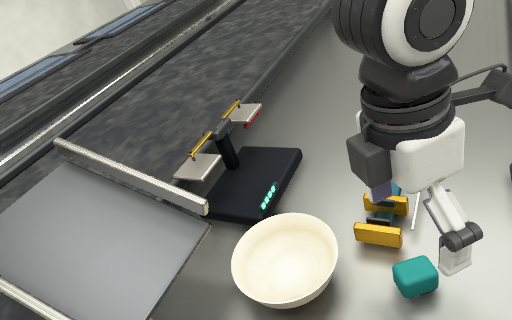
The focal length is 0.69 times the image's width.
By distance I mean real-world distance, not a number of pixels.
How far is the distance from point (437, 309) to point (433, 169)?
198 millimetres

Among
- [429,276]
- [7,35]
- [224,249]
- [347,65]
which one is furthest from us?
[7,35]

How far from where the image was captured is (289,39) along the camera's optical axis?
105.9cm

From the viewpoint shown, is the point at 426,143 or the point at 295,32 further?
the point at 295,32

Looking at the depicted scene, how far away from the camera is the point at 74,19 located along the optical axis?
6.217 metres

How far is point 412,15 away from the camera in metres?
0.199

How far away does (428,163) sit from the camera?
10.37 inches

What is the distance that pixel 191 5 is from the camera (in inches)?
79.06

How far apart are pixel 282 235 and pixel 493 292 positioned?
0.250 metres

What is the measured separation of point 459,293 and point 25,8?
6872 millimetres

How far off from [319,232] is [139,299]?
0.767 ft

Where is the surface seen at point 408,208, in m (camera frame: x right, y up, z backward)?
(0.204, -0.065, -0.477)

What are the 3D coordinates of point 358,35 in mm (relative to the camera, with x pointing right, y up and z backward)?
(65, 79, -227)

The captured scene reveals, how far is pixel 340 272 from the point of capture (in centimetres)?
44.8

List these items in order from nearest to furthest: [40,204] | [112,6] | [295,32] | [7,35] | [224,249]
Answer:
[40,204]
[224,249]
[295,32]
[7,35]
[112,6]

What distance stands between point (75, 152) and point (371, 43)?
0.406 metres

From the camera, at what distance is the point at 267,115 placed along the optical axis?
2.720 feet

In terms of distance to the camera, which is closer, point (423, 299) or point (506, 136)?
point (423, 299)

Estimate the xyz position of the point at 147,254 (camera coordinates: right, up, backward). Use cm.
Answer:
(-12.4, -10.8, -40.7)

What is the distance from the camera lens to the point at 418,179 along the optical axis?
26.9 cm

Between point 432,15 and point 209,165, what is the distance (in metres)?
0.400

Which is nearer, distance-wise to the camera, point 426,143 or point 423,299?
point 426,143

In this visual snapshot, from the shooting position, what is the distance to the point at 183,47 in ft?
4.409
